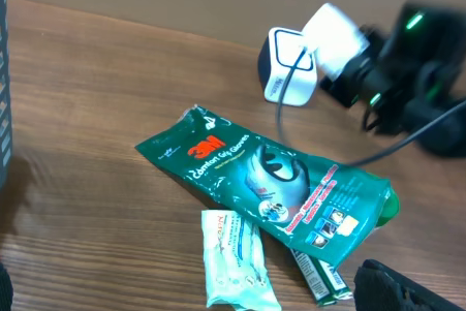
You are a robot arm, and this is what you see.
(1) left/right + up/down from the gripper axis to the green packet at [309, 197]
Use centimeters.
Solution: Go 13.8 centimeters right and 12.9 centimeters down.
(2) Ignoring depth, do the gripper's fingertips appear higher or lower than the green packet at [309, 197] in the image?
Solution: The gripper's fingertips are lower in the image.
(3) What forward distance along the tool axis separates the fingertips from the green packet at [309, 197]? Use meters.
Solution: Approx. 0.248 meters.
